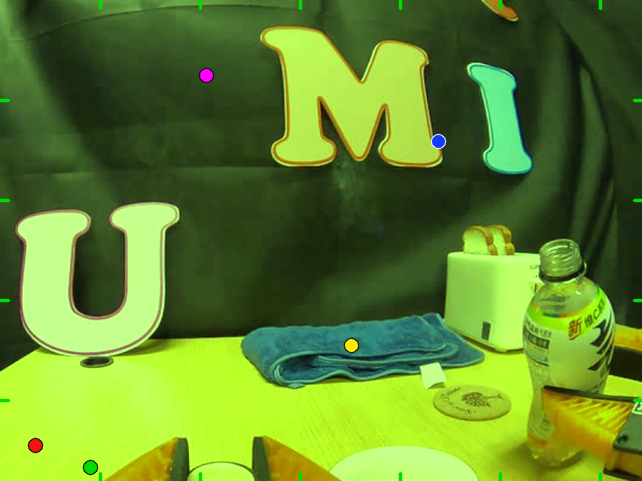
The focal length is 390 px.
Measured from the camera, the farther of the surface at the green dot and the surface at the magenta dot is the surface at the magenta dot.
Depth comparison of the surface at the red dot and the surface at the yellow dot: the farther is the surface at the yellow dot.
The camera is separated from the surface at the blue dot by 32.2 inches.
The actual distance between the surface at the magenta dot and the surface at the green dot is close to 28.8 inches.
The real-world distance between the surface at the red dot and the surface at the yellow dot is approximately 17.5 inches.
